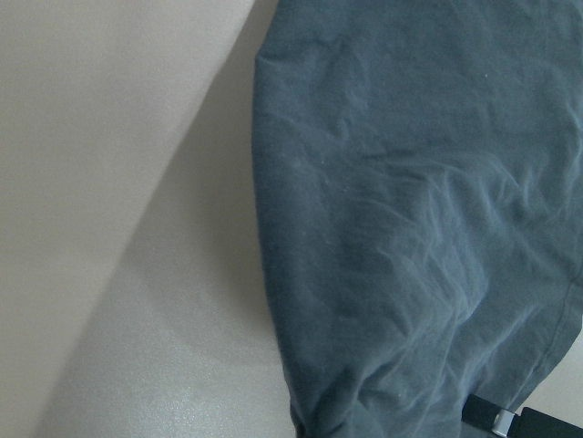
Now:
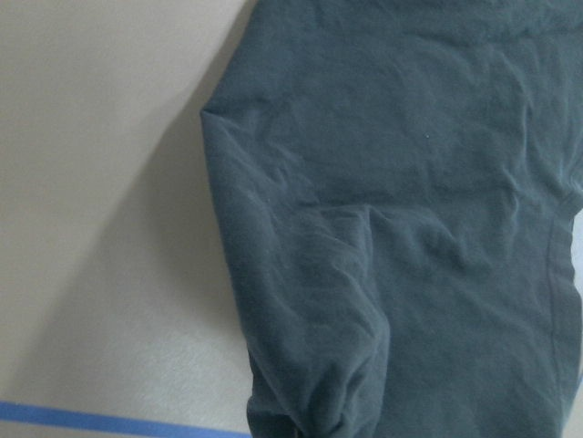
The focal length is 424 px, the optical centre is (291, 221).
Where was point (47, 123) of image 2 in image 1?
[19, 166]
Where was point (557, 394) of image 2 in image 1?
out of view
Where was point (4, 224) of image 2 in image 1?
out of view
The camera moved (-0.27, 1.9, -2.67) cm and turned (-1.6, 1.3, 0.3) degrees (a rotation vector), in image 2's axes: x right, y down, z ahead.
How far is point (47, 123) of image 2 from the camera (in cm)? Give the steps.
Same point in image 1: (19, 166)
Lens distortion: small
Without the rotation = (19, 166) rotated by (1.6, -1.3, -0.3) degrees = (4, 154)
Shift in x = 4 - 47 = -43 px
Pixels from centre = 4 - 291 = -287 px
Depth = (focal length * move right - pixels from centre * move ahead) / shift = (424 * (-0.27) - (-287) * (-2.67)) / (-43) = (-114.48 - 766.29) / (-43) = -880.77 / (-43) = 20.5 cm
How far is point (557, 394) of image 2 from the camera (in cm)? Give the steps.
Same point in image 1: out of view, so can't triangulate
Depth by eye ~ 34.6 cm
